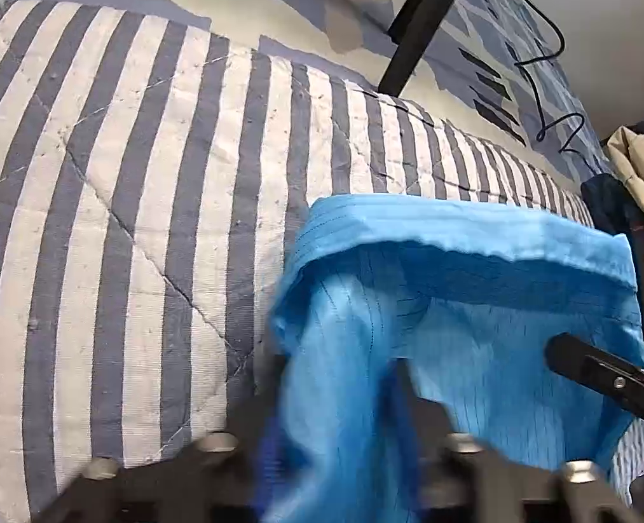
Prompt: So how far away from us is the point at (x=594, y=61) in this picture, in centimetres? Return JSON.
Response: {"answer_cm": 126.8}

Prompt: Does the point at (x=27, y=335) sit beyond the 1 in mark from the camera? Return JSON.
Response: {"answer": true}

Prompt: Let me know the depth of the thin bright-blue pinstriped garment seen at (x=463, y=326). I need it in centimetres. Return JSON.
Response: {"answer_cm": 14.4}

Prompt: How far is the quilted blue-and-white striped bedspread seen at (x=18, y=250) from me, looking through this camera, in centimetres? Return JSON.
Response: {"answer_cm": 8.8}

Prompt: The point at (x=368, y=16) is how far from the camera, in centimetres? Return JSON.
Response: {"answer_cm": 25.2}

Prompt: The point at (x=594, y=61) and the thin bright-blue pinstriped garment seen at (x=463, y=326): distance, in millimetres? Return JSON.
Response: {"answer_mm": 1855}

